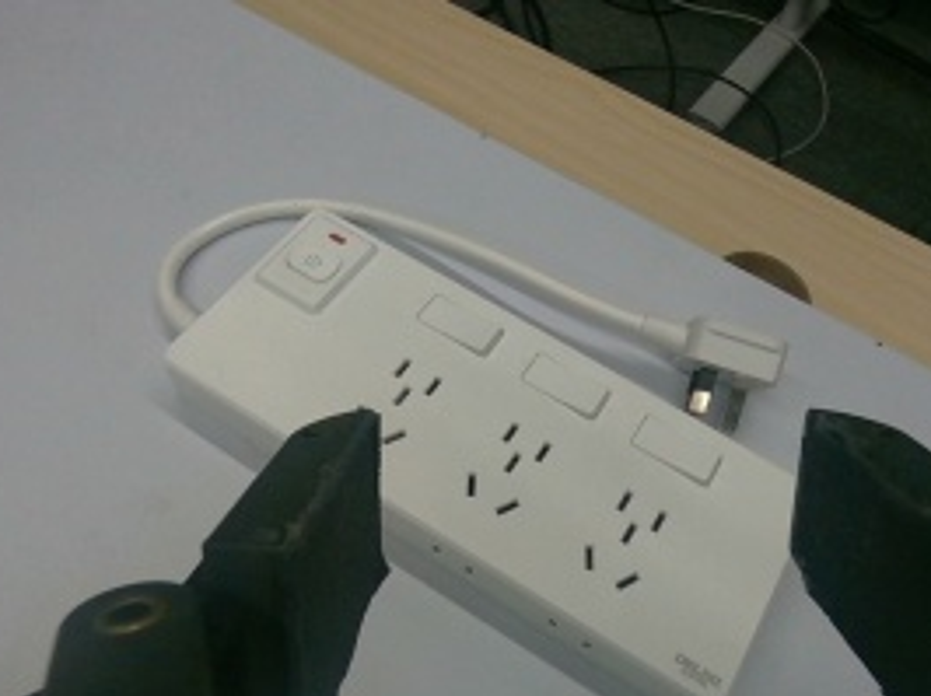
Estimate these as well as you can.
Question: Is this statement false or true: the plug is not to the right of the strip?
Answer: false

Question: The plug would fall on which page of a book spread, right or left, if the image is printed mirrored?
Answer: left

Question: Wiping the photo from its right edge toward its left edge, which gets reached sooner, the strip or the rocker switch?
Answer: the strip

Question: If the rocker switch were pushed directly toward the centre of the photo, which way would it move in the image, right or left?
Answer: right

